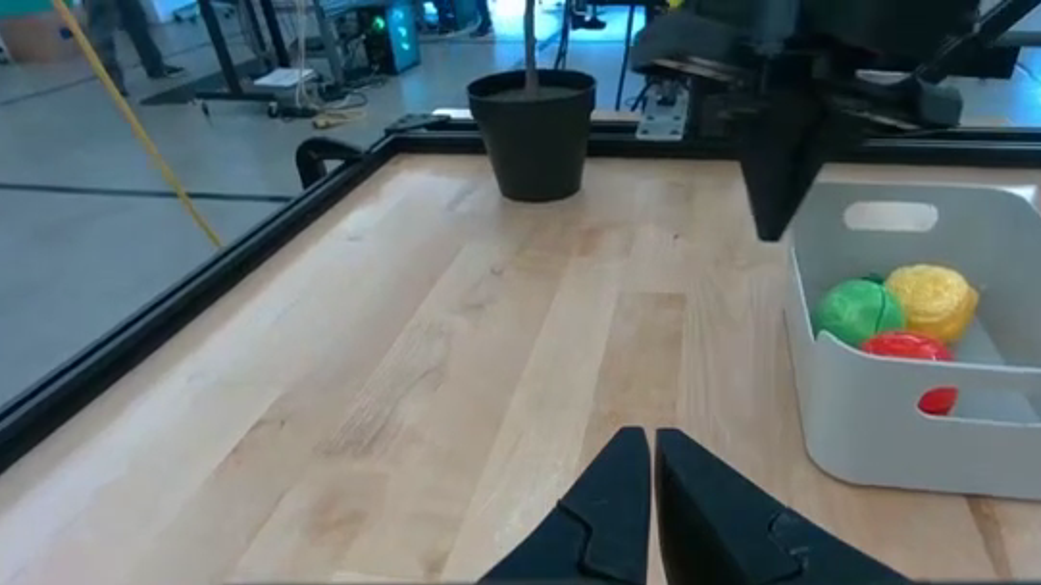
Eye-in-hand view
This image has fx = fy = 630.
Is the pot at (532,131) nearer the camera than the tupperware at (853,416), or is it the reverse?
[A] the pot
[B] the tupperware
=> [B] the tupperware
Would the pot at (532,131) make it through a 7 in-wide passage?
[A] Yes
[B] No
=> [A] Yes
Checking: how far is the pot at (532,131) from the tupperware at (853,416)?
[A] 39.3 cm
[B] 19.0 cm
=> [A] 39.3 cm
